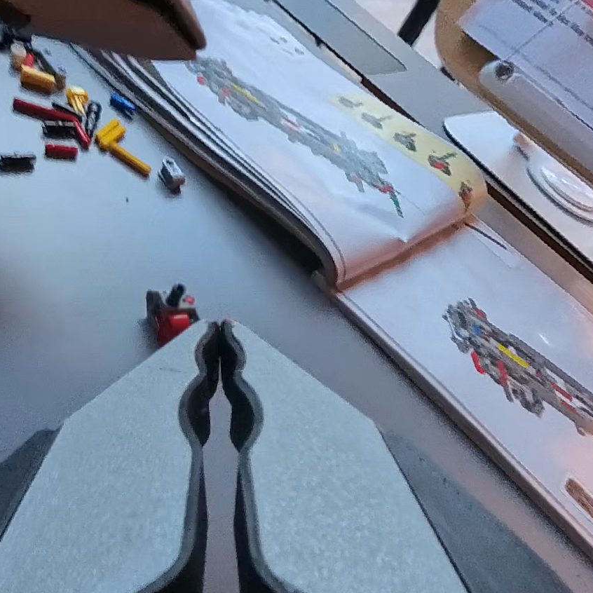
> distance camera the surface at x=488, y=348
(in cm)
About 33 cm.
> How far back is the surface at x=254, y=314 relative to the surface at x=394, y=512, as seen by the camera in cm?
Close to 18 cm.
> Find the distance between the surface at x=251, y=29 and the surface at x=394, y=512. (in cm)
It's about 47 cm.
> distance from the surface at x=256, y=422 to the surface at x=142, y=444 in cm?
My estimate is 2 cm.
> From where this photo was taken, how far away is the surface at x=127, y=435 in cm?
That's 9 cm.
